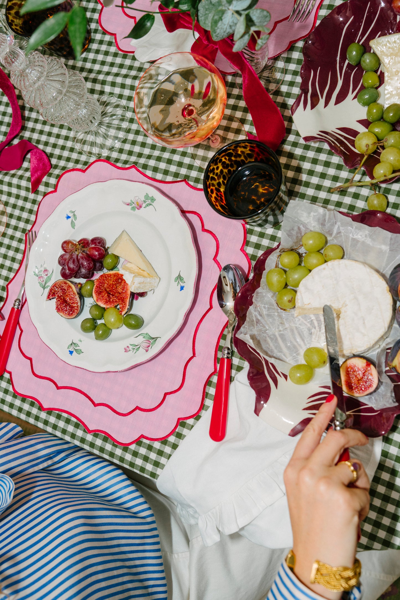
The estimated width of the white floral dinner plate at (153,244) is 25 cm.
The estimated width of the round camembert cheese is 11 cm.
The true length of the silver spoon, not its pixel size, is 21 cm.
